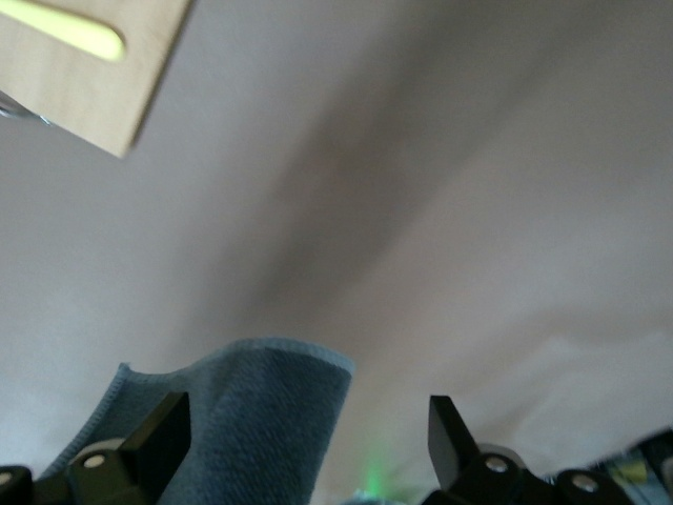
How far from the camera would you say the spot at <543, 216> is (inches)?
It's about 16.5 in away.

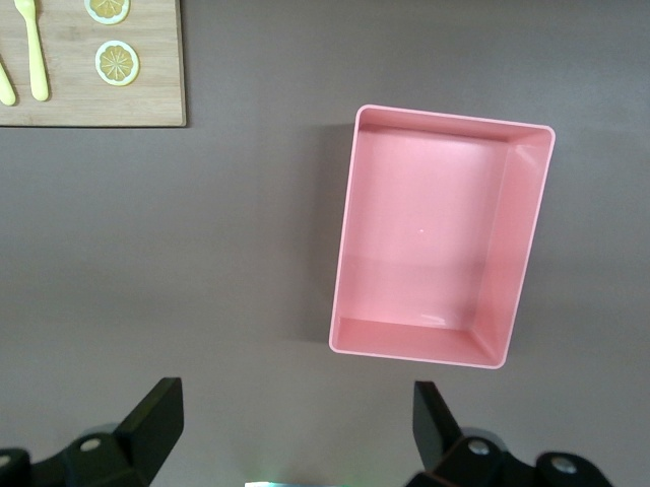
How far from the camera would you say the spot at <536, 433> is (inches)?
It's about 26.1 in away.

